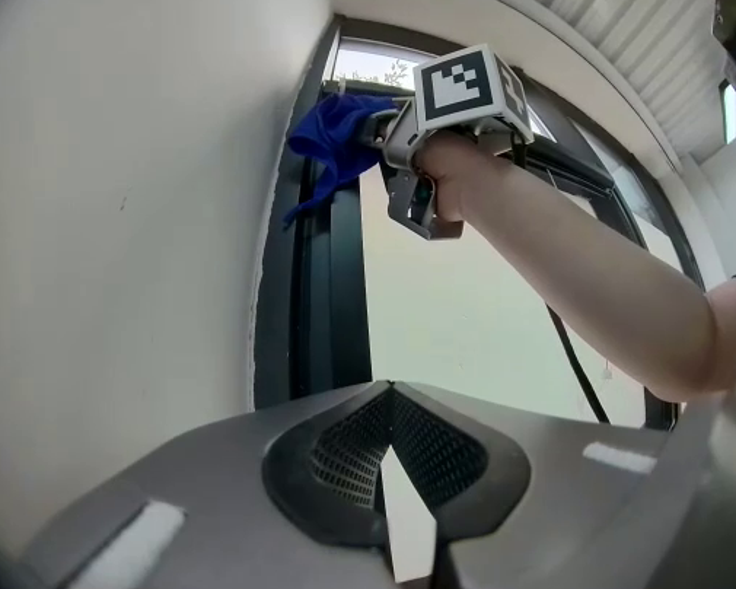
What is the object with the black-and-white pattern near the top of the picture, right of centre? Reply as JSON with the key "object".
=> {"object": "cube-shaped marker"}
Please determine how far apart the surface at (491, 387) and the cloth @ (337, 137) are. Answer in a sentence.
=> The actual distance between the surface at (491, 387) and the cloth @ (337, 137) is close to 14.6 inches.
how far the surface at (276, 210) from the surface at (260, 223)
Answer in a sentence.
=> The actual distance between the surface at (276, 210) and the surface at (260, 223) is close to 0.8 inches.
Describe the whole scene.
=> A person's bare arm reaches up toward a dark-framed window or glass door, gripping a handheld device topped with a patterned cube. The device holds a blue cloth against the upper part of the frame. There is a plain pale wall on the left, and a grey gripper with dark textured pads is visible along the bottom.
Say whether the surface at (491, 387) sits closer to the lens than the surface at (276, 210) does. Reply YES or NO.
=> NO
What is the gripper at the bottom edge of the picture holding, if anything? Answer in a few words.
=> Nothing; it is empty.
